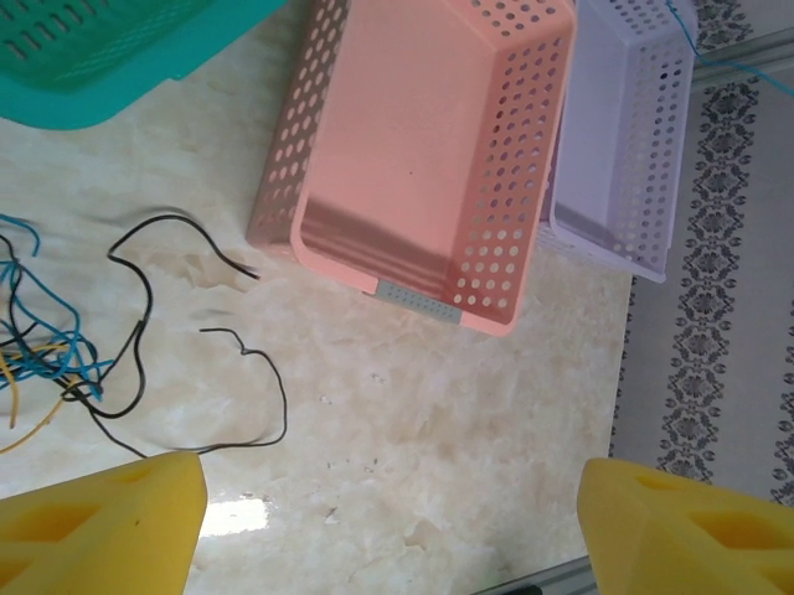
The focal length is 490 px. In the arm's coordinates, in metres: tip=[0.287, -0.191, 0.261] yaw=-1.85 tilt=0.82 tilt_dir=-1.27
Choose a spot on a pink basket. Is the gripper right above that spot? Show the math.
Pink basket: pixel (406, 170)
Going straight down, the gripper lands at: (105, 346)
Offset right in the picture ≈ 0.224 m
Offset up in the picture ≈ 0.131 m
Picture right, in the arm's axes = (cos(yaw), sin(yaw)) = (cos(-1.85), sin(-1.85)) = (-0.276, -0.961)
Picture up, in the arm's axes = (-sin(yaw), cos(yaw)) = (0.961, -0.276)
Move = offset right × picture right + offset up × picture up = 0.224 × (-0.276, -0.961) + 0.131 × (0.961, -0.276) = (0.064, -0.251) m
Target = tip + move = (0.287, -0.191) + (0.064, -0.251) = (0.351, -0.442) m
Length of the move = √(0.064² + (-0.251)²) = 0.259 m
Lined up (within 0.02 m)? 0.259 ≥ 0.02, so no
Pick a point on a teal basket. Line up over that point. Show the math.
Teal basket: pixel (78, 58)
Going straight down, the gripper lands at: (105, 346)
Offset right in the picture ≈ -0.013 m
Offset up in the picture ≈ 0.154 m
Picture right, in the arm's axes = (cos(yaw), sin(yaw)) = (cos(-1.85), sin(-1.85)) = (-0.276, -0.961)
Picture up, in the arm's axes = (-sin(yaw), cos(yaw)) = (0.961, -0.276)
Move = offset right × picture right + offset up × picture up = -0.013 × (-0.276, -0.961) + 0.154 × (0.961, -0.276) = (0.152, -0.030) m
Target = tip + move = (0.287, -0.191) + (0.152, -0.030) = (0.439, -0.221) m
Length of the move = √(0.152² + (-0.030)²) = 0.155 m
Lined up to begin with (within 0.02 m)? 0.155 ≥ 0.02, so no
